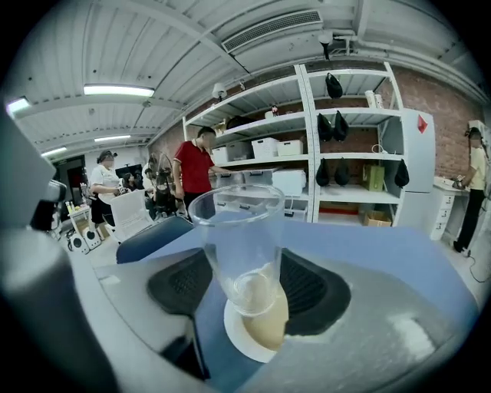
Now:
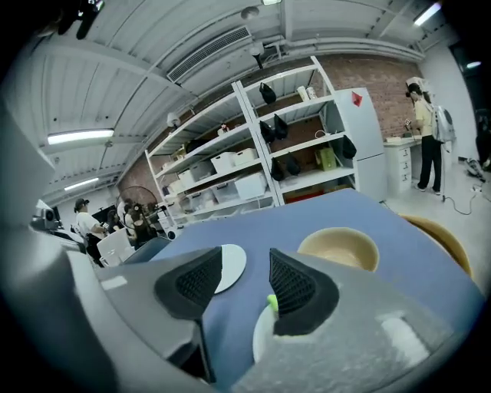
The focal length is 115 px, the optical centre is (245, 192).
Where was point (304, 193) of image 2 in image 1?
[338, 206]
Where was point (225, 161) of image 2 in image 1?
[268, 148]
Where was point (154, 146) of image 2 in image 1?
[193, 115]
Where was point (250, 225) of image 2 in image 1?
[312, 243]
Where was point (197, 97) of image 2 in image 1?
[249, 74]
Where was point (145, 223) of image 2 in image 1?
[168, 189]
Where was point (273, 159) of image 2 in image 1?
[323, 160]
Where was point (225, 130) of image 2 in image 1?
[275, 114]
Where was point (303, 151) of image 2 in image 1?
[354, 161]
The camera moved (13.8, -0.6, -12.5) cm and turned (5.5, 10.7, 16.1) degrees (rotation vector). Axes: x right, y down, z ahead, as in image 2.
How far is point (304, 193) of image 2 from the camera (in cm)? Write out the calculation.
In image 1: (338, 206)
Lens distortion: too large to triangulate
Depth by eye ≈ 172.8 cm
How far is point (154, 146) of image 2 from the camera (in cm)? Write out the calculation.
In image 1: (193, 115)
Lens distortion: too large to triangulate
Depth by eye ≈ 241.2 cm
